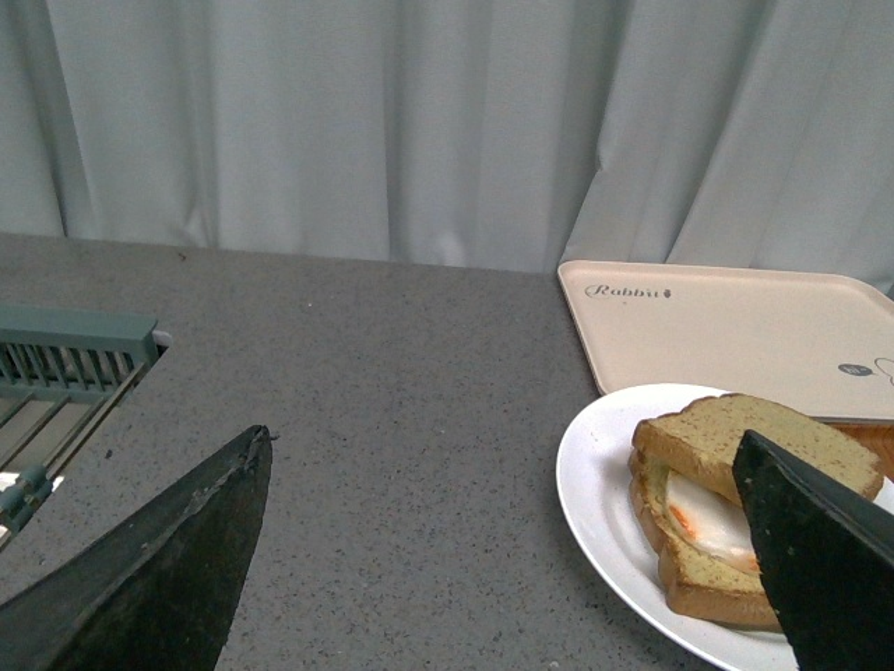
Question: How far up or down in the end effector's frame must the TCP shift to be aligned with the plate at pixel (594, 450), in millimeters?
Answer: down 191 mm

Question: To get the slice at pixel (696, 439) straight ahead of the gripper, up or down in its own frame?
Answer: down

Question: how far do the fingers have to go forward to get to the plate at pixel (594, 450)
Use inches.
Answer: 9 in

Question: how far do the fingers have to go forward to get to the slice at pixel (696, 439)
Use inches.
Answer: 7 in

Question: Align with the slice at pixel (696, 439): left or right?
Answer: right

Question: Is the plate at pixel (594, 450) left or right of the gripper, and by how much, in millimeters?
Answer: right 93 mm

